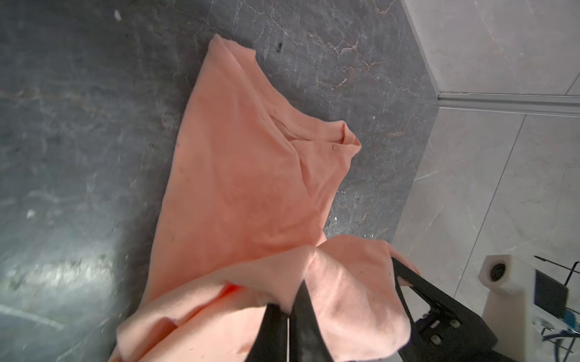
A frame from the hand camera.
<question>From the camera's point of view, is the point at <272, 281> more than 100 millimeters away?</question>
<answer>No.</answer>
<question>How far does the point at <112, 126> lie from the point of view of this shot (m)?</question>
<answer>About 0.13 meters from the camera.</answer>
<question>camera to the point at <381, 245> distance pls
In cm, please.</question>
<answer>19 centimeters.</answer>
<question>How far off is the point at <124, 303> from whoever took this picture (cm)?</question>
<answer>About 16 centimeters from the camera.</answer>
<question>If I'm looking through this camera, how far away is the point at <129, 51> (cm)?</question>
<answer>That's 13 centimeters.</answer>
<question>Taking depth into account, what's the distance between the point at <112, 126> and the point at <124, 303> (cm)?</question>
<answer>~13 centimeters</answer>
